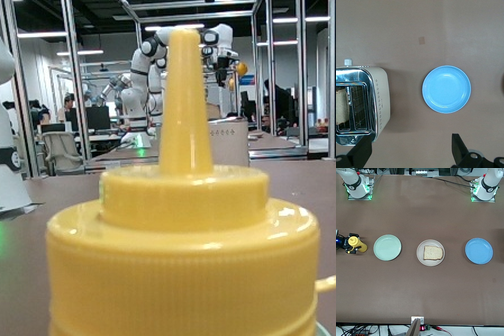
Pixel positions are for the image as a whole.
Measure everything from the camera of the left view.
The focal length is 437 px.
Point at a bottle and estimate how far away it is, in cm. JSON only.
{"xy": [184, 331], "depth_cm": 7.6}
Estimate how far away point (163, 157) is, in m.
0.090
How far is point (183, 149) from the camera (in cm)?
8.9
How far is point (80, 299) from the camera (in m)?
0.080
